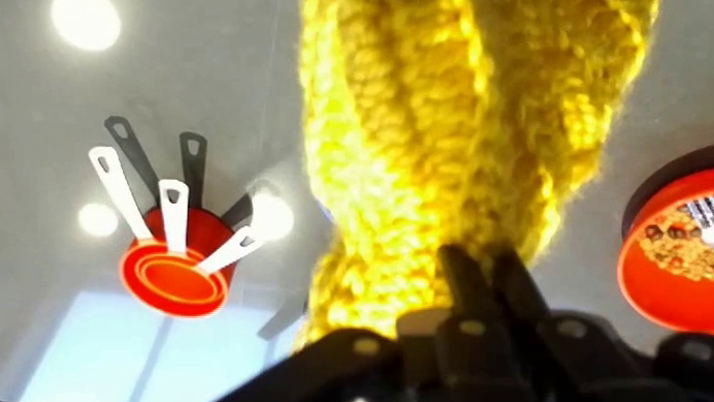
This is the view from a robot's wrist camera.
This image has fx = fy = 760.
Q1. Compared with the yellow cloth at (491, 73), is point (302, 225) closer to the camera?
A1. no

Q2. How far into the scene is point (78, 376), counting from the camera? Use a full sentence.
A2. The camera sees point (78, 376) at a depth of 0.772 metres.

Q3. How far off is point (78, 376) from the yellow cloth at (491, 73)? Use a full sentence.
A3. The yellow cloth at (491, 73) and point (78, 376) sit about 0.712 metres from each other.

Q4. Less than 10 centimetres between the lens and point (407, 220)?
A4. no

